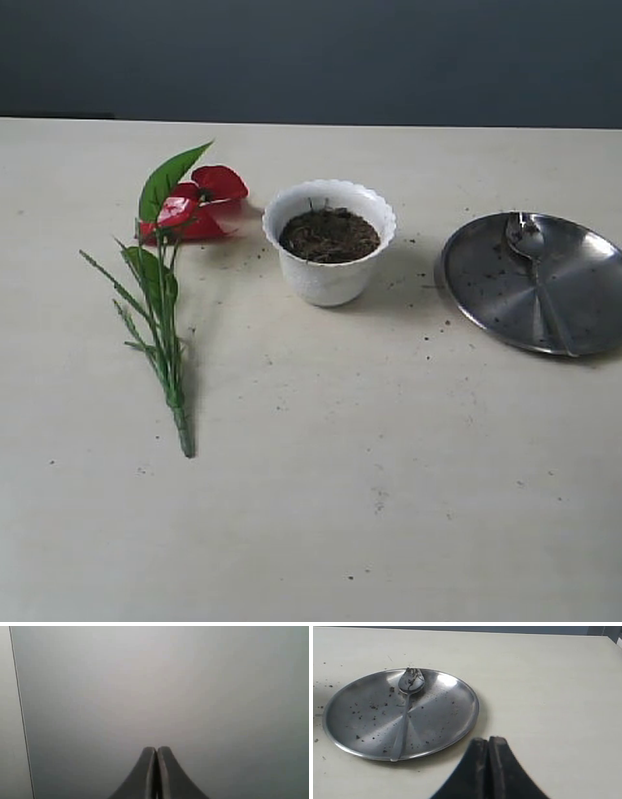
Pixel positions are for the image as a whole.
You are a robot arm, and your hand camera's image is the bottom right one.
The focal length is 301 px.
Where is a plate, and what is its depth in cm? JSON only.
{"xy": [442, 713], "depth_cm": 42.6}
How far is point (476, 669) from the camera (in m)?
0.55
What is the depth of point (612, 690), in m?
0.52
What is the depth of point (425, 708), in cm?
43.3
